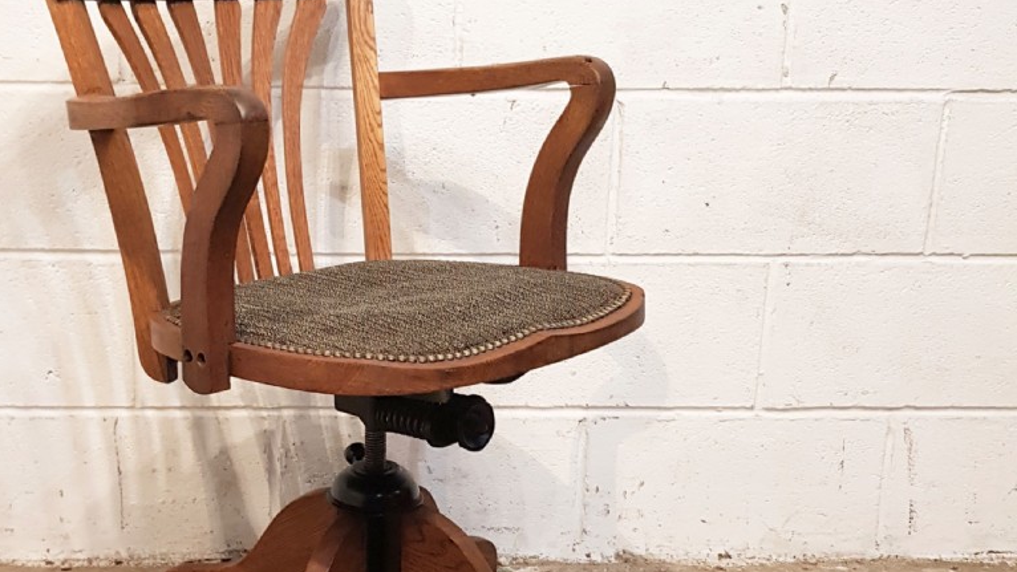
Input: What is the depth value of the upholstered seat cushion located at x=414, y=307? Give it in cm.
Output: 179.9 centimetres.
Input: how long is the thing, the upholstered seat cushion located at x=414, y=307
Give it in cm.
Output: 44.3 centimetres.
